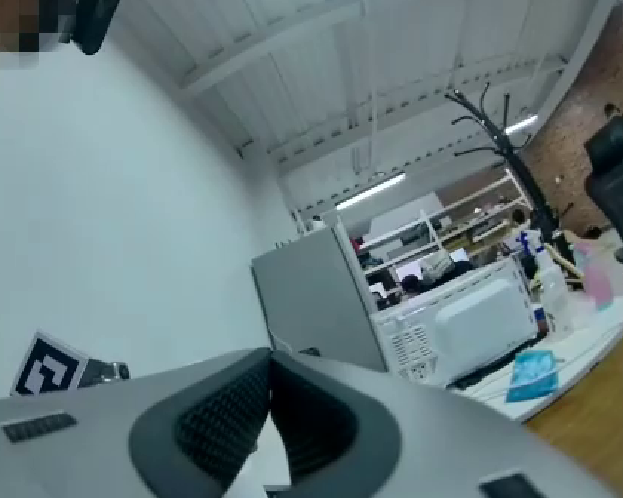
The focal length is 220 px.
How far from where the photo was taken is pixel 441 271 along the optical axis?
6.521 ft

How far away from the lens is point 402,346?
56.5 centimetres

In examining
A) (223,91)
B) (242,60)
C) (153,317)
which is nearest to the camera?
(153,317)

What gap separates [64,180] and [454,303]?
104.5cm

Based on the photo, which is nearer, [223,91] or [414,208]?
[223,91]

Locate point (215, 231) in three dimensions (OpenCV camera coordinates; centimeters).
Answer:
(-46.2, -8.2, 101.7)

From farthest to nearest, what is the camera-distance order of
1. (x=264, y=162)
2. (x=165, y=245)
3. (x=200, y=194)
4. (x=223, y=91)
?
(x=264, y=162)
(x=223, y=91)
(x=200, y=194)
(x=165, y=245)

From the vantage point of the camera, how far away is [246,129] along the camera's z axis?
77.41 inches

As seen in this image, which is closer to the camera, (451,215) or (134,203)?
(134,203)

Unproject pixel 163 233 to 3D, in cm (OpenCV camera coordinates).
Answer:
(-49.8, -5.1, 65.4)

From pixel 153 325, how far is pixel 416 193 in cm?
432.9

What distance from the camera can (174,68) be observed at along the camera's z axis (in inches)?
44.58

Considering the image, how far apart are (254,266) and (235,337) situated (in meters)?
0.46

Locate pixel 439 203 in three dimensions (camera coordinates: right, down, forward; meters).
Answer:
(2.448, -0.824, 4.050)

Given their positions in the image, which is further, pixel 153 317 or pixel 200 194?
pixel 200 194

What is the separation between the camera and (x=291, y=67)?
152.0cm

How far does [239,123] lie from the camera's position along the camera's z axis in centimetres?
186.1

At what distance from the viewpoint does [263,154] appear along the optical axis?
206.8 cm

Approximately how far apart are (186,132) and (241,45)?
2.552 ft

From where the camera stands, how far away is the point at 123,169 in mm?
542

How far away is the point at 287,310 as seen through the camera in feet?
3.65

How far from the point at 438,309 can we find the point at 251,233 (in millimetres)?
1245

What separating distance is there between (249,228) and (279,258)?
1.513ft
